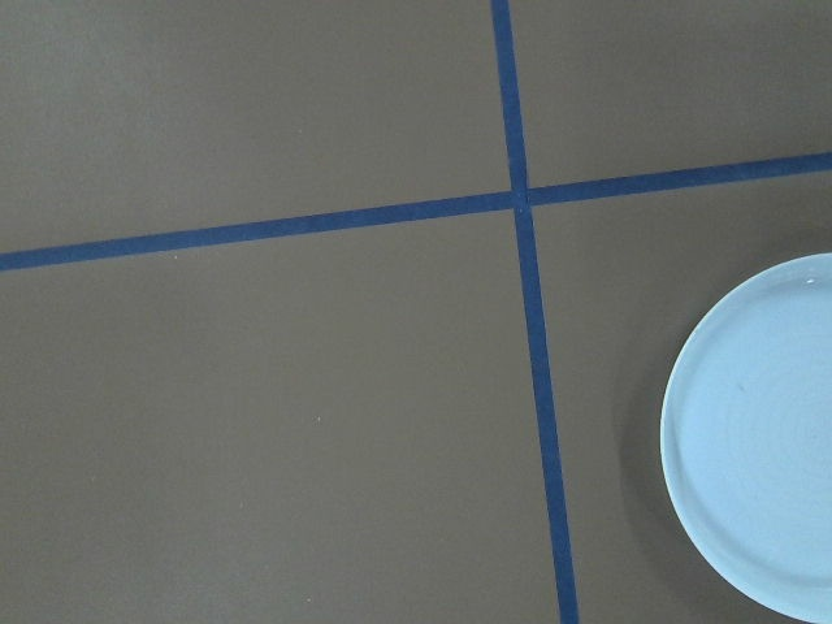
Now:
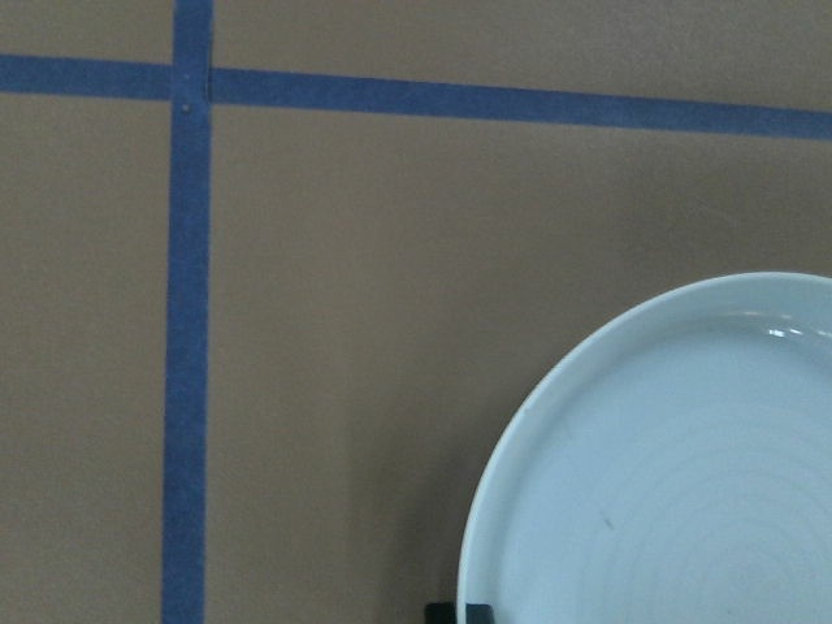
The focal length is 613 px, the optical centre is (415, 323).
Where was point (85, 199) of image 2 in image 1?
[482, 260]
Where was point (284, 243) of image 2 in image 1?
[573, 268]
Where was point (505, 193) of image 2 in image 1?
[683, 226]
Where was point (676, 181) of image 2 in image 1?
[784, 204]
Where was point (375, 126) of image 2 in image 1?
[611, 203]
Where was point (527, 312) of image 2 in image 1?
[701, 288]
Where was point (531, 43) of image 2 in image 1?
[690, 143]
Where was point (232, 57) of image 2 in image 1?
[537, 181]
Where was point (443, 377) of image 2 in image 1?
[660, 325]
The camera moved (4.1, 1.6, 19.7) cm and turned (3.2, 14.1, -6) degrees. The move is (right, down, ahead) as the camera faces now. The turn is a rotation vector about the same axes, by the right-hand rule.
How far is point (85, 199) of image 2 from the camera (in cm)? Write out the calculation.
Same point in image 1: (482, 260)
Lens distortion: small
Without the rotation = (482, 260) rotated by (-3.2, -14.1, 6) degrees = (335, 294)
Disparity in x = 335 - 85 = 250 px
Pixels from centre = 335 - 415 = -80 px
Depth = (focal length × move right - pixels from centre × move ahead) / disparity = (613 × 4.1 - (-80) × 19.7) / 250 = (2513.3 - (-1576)) / 250 = 4089.3 / 250 = 16.4 cm
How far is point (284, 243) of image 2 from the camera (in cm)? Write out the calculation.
Same point in image 1: (573, 268)
Lens distortion: small
Without the rotation = (573, 268) rotated by (-3.2, -14.1, 6) degrees = (422, 312)
Disparity in x = 422 - 284 = 138 px
Pixels from centre = 422 - 415 = 7 px
Depth = (focal length × move right - pixels from centre × move ahead) / disparity = (613 × 4.1 - 7 × 19.7) / 138 = (2513.3 - 137.9) / 138 = 2375.4 / 138 = 17.2 cm
